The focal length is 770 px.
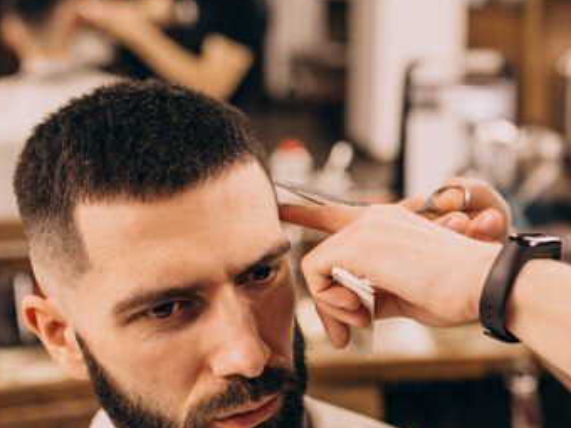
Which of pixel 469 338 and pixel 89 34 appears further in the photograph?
pixel 89 34

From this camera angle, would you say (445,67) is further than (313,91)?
No

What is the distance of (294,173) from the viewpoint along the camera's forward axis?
2784 millimetres

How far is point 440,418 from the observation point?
2.34 m

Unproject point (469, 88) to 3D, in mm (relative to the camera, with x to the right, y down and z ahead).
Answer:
(792, -543, 3295)

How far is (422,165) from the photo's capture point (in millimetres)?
2807

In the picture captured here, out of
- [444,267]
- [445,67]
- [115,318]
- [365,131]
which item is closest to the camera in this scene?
[444,267]

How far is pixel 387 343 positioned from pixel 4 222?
1.37 metres

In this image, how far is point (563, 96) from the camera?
4.13m

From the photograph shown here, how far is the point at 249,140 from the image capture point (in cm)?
117

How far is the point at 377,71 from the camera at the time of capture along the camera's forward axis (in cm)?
459

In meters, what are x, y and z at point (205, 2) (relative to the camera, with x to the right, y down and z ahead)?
(-0.29, -0.79, 2.99)

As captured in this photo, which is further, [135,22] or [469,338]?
[135,22]

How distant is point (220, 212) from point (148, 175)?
0.10m

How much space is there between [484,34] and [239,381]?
412 centimetres

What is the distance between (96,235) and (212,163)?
18 centimetres

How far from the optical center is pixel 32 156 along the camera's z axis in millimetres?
1145

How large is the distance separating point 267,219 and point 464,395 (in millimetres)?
1484

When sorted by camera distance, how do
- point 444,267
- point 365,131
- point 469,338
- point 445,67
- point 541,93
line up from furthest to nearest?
point 541,93, point 365,131, point 445,67, point 469,338, point 444,267

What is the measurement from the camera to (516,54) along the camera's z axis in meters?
4.66

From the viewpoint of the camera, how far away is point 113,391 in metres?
1.13

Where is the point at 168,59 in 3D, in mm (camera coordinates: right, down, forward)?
(-413, -552, 2879)

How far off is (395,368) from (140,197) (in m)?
1.28
